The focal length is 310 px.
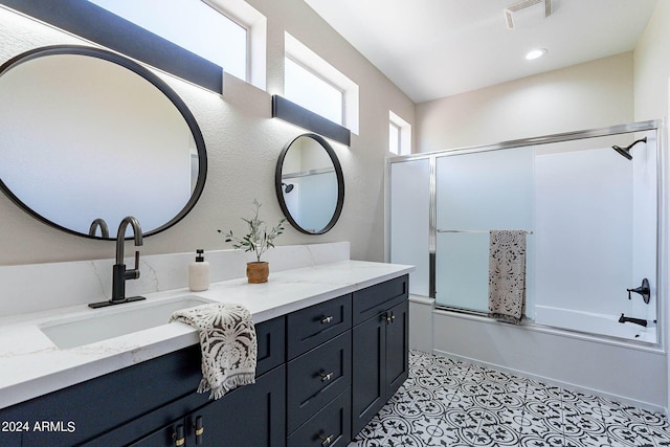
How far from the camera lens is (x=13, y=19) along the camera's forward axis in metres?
0.99

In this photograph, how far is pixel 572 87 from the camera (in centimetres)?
296

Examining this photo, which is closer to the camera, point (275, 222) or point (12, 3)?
point (12, 3)

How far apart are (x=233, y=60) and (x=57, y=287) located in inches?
57.4

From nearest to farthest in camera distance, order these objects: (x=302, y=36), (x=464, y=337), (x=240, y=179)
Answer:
(x=240, y=179), (x=302, y=36), (x=464, y=337)

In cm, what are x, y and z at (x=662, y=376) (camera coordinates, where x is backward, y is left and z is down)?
(-193, -207, 97)

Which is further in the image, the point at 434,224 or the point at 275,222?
the point at 434,224

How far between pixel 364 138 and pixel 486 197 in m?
1.20

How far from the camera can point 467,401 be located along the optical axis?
202cm

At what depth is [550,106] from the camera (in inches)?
121

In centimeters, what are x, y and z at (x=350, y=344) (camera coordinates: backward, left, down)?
(-151, -7, 60)

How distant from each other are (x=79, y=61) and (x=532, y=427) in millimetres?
2794

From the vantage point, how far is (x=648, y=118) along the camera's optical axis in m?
2.30

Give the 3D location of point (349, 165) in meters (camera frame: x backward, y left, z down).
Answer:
(-2.61, -0.12, -0.49)

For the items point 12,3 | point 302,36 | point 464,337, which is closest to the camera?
point 12,3

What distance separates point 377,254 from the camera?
3.01m

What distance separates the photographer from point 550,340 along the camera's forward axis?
7.54ft

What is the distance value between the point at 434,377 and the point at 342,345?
51.3 inches

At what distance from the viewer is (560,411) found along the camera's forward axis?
1.92 meters

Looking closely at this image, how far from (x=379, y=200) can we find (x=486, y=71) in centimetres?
167

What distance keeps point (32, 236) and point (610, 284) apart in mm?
3960

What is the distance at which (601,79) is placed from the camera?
9.27 feet

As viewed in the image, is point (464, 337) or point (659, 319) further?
point (464, 337)
